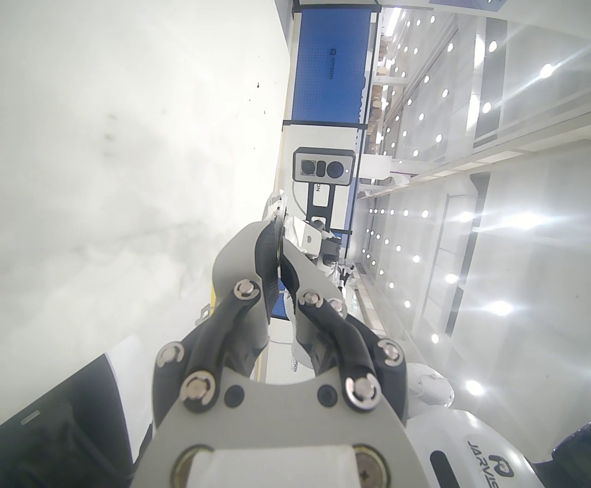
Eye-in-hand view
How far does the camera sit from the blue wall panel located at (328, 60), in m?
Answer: 2.696 m
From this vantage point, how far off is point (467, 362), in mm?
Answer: 3967 mm
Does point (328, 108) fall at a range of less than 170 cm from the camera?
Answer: no
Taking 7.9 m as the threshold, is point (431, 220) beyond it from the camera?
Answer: no
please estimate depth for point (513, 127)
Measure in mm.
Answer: 3097 mm
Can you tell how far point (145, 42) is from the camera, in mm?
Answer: 184 mm
